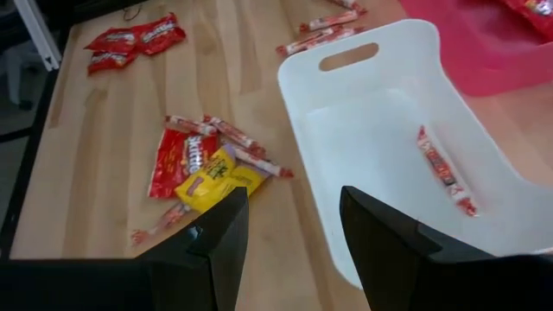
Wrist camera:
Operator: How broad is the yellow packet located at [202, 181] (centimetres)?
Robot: About 2.3 cm.
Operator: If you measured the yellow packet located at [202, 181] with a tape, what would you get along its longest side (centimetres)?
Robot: About 6.9 cm.
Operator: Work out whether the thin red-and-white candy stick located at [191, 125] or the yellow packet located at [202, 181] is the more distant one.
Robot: The thin red-and-white candy stick.
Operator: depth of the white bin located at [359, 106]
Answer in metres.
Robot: About 0.299 m.
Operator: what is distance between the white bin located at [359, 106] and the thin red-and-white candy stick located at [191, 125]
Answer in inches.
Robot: About 7.4 in.
